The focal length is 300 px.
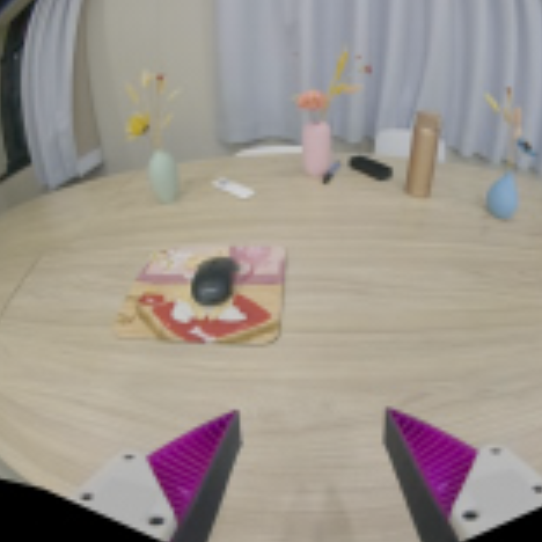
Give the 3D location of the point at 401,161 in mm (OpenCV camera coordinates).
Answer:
(403, -362, 868)

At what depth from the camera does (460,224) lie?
22.45 inches

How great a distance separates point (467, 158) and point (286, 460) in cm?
156.8

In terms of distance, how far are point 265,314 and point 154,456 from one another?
315mm

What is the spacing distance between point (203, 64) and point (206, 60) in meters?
0.022

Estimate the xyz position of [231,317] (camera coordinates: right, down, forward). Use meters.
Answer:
(-0.055, 0.063, 0.411)

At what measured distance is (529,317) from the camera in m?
0.355

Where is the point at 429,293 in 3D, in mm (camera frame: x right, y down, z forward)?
(239, 31, 418)

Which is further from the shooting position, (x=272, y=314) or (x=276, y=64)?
(x=276, y=64)

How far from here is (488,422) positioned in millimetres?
250

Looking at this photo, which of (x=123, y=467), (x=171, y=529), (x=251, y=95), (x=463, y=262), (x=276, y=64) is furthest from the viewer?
(x=251, y=95)

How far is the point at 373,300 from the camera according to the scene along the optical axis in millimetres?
417

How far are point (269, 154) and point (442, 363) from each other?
814mm

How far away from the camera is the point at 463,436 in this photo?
0.245 m

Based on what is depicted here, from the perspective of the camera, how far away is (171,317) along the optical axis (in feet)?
1.380

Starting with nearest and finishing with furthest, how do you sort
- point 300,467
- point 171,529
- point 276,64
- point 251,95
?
point 171,529
point 300,467
point 276,64
point 251,95

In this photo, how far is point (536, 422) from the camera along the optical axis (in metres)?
0.227

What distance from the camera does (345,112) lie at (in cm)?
111.8

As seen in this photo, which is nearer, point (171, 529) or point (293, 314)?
point (171, 529)

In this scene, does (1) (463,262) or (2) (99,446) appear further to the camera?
(1) (463,262)

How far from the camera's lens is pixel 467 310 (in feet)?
1.256

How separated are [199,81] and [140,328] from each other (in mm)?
1167

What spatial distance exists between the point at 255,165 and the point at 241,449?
775 millimetres
